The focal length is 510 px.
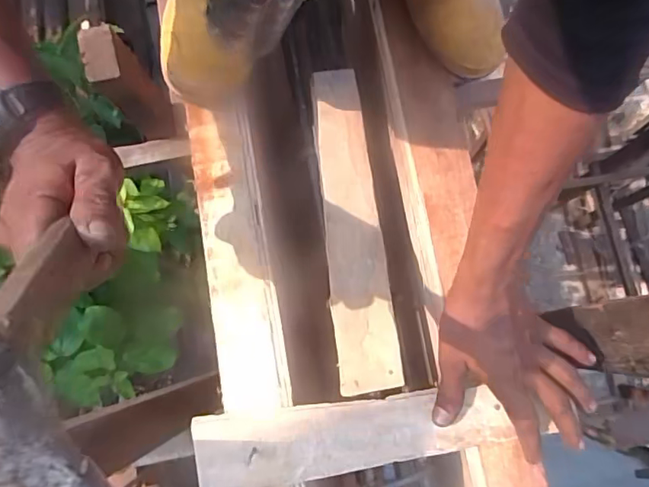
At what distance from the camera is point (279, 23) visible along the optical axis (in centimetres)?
43.3

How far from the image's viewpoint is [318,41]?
0.620 m

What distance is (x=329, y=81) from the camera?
56.2cm

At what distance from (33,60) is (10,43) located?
15mm

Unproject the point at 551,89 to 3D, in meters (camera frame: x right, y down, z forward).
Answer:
(0.146, -0.099, 0.320)

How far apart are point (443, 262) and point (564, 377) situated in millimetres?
147

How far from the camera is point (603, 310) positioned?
0.466m

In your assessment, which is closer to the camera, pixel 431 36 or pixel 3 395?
pixel 3 395

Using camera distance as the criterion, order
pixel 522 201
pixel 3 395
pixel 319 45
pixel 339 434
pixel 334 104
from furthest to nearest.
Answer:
1. pixel 319 45
2. pixel 334 104
3. pixel 339 434
4. pixel 522 201
5. pixel 3 395

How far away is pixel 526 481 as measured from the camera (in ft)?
1.544

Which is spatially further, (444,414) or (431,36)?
(431,36)

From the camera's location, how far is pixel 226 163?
53.5 cm

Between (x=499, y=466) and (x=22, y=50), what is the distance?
0.506 m

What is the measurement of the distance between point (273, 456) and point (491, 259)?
0.261 m

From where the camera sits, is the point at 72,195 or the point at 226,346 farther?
the point at 226,346

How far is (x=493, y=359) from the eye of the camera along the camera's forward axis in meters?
0.422

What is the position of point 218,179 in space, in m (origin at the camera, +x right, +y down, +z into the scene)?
(-0.106, -0.066, 0.529)

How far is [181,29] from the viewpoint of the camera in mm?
516

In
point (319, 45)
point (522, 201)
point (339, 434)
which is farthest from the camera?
point (319, 45)

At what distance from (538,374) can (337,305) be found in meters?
0.197

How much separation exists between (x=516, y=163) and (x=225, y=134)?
1.001ft

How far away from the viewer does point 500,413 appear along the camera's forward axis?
0.459 meters

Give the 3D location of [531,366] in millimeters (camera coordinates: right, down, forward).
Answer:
(178, 105, 433)
